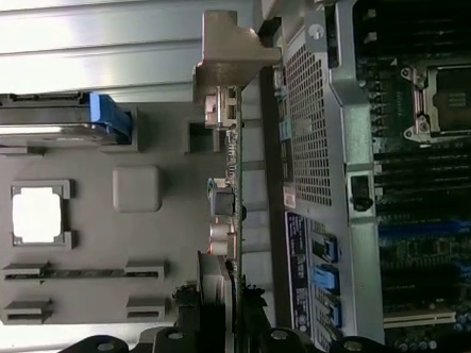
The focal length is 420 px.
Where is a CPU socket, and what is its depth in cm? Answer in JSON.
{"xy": [457, 93], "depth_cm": 37.8}
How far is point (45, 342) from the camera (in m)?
0.405
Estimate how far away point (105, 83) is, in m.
0.397
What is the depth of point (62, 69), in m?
0.397
